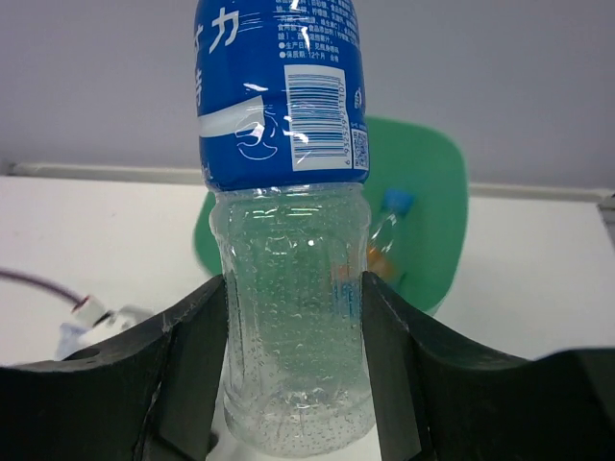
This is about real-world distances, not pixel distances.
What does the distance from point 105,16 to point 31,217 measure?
39.8cm

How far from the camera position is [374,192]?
0.425m

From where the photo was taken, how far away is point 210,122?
11.7cm

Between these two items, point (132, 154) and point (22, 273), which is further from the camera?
point (132, 154)

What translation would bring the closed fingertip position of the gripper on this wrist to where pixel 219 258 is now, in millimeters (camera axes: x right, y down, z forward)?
(-70, 2, 171)

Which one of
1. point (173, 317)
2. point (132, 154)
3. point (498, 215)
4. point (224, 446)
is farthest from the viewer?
point (132, 154)

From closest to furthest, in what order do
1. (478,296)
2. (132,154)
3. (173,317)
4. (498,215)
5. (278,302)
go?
(173,317), (278,302), (478,296), (498,215), (132,154)

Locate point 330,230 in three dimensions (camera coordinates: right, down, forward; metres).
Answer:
(0.007, -0.001, 0.120)

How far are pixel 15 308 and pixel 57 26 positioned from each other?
414 millimetres

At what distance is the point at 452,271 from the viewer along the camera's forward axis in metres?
0.263

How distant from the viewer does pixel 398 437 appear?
0.089m

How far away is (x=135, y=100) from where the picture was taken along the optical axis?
596 mm

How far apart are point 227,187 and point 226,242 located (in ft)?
0.060

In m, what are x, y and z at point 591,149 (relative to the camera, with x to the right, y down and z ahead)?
(0.425, -0.127, 0.566)

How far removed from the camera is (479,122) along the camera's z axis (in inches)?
21.82

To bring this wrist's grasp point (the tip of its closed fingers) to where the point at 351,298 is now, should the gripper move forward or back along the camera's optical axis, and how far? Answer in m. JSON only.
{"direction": "back", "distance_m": 0.022}

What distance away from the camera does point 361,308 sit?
0.136 meters

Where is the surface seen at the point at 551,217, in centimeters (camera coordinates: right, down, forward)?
(38.3, -2.5, 59.6)

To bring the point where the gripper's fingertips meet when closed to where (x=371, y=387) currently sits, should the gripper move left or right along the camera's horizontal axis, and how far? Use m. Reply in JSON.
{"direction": "right", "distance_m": 0.026}

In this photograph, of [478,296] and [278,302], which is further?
[478,296]

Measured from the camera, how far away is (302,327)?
0.398 feet

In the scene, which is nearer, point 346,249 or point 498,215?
point 346,249

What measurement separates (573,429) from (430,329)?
55 mm

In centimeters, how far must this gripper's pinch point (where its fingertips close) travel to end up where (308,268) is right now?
3.2

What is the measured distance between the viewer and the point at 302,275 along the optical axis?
11.9cm

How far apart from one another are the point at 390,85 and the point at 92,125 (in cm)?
50.3

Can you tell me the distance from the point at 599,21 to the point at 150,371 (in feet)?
1.875
